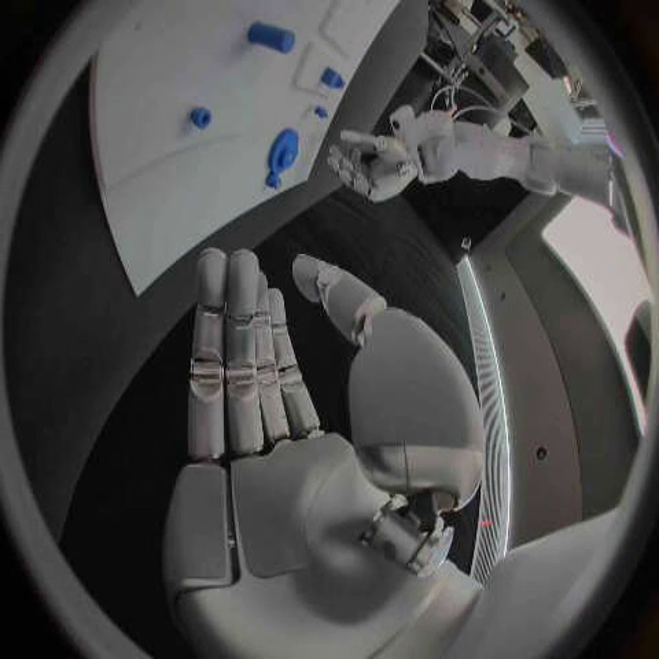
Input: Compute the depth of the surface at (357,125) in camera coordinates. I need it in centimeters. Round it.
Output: 42 centimeters.
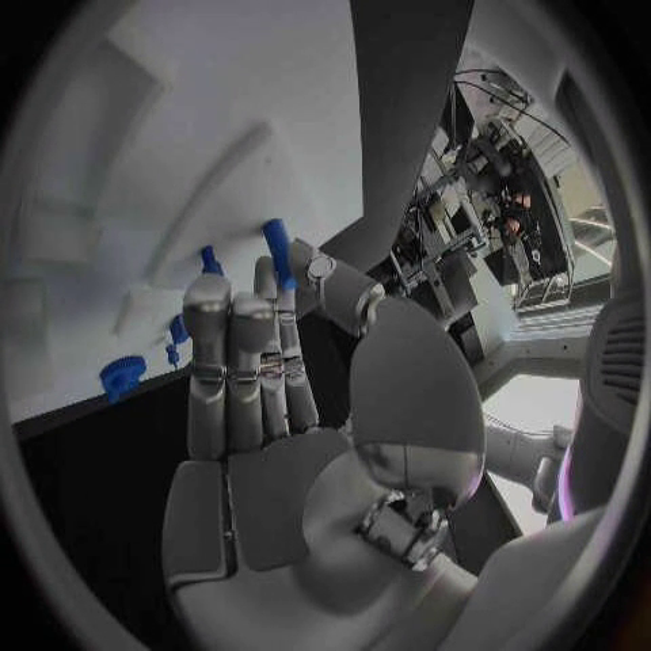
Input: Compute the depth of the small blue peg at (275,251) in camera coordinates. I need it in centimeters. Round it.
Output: 12 centimeters.
